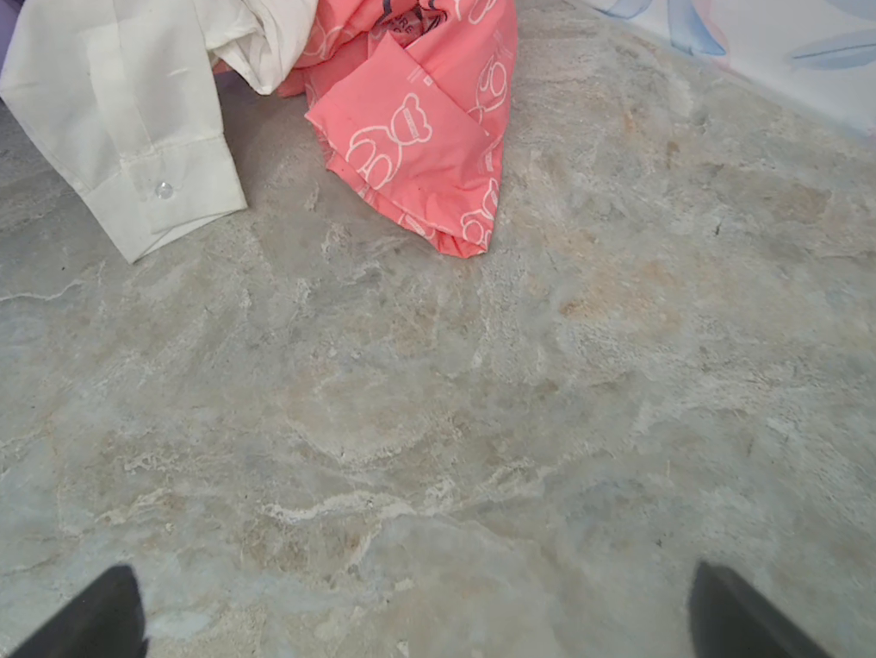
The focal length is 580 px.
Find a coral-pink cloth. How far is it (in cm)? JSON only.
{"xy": [407, 59], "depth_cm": 37.8}
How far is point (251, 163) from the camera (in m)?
0.470
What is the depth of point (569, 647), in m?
0.331
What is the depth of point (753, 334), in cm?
42.5
